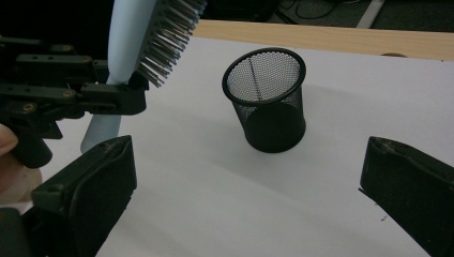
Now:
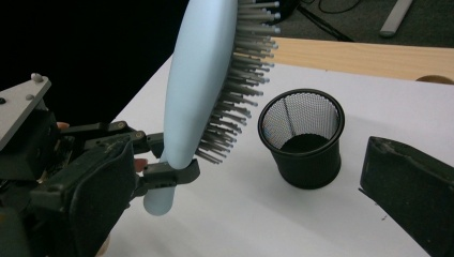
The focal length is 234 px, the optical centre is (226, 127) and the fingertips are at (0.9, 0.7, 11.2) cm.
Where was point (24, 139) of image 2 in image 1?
out of view
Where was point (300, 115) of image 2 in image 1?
[266, 78]
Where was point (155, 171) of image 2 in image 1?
[94, 90]
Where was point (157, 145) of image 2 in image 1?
[104, 70]
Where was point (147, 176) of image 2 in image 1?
[85, 95]
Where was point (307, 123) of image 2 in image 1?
[273, 86]
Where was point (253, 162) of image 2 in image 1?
[216, 125]
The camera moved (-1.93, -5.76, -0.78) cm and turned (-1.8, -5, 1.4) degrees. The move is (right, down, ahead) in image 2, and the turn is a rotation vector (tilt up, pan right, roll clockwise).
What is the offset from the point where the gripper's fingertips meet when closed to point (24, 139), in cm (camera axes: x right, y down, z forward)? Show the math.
Same point in image 1: out of view, so can't triangulate
Depth by eye ≈ 15.2 cm
Right of the camera ≈ -13.3 cm
Down from the camera ≈ 0.8 cm
Offset = (right, down, depth) - fingertips = (-13.3, 0.8, 15.2) - (0.9, 0.7, 11.2) = (-14.2, 0.1, 4.0) cm
Is that point where the fingertips would close? no
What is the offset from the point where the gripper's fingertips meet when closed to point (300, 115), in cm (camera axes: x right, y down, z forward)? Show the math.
Same point in image 1: (266, 78)
Lens distortion: small
With the camera's turn undone = (266, 78) rotated by (1.8, 5, -1.4) degrees = (286, 68)
Disparity in y = 68 - 115 = -47 px
Pixels from centre = 68 - 127 = -59 px
Depth = (focal length × move down - pixels from centre × move ahead) / disparity = (234 × (-5.76) - (-59) × (-0.78)) / (-47) = (-1347.84 - 46.02) / (-47) = -1393.86 / (-47) = 29.7 cm
Right of the camera = (x - centre x) × depth / focal length = (300 - 226) × 29.7 / 234 = 9.4 cm
Down from the camera = (y - centre y) × depth / focal length = (115 - 127) × 29.7 / 234 = -1.5 cm
Offset = (right, down, depth) - fingertips = (9.4, -1.5, 29.7) - (0.9, 0.7, 11.2) = (8.5, -2.2, 18.5) cm
Is that point where the fingertips would close? no
